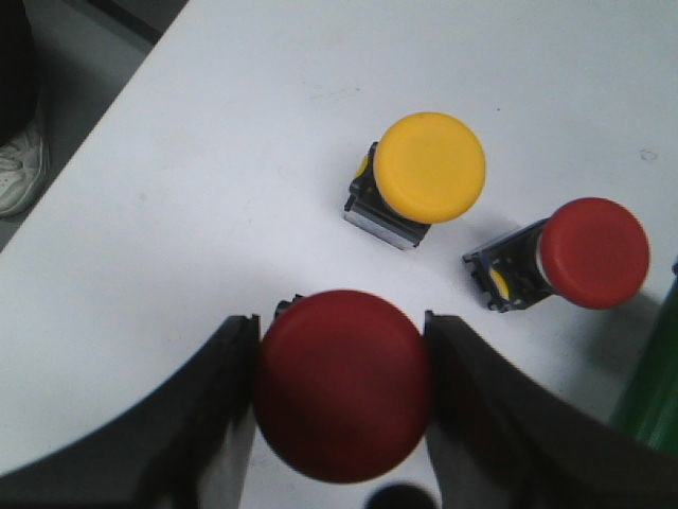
Cropping in from just one edge, from which edge, bottom or top, would the shoe near 24,154 survive longer than the red button near 342,384? Bottom.
Would the yellow button near 429,158 lead if the shoe near 24,154 and the yellow button near 429,158 got reeled in toward the camera together? Yes.
If the box drawn around the shoe near 24,154 is expanded until it covers the yellow button near 429,158 too, which vertical edge of the box stays where it was, the left or right one? Left.
Should the operator aim the camera further left or right to frame the shoe near 24,154 in the middle? Left.
Sweeping upward from the bottom border of the picture, would the red button near 342,384 be reached before the shoe near 24,154? Yes.
If they were exactly equal in size, which would fill more of the frame: the red button near 342,384 or the shoe near 24,154? The red button.
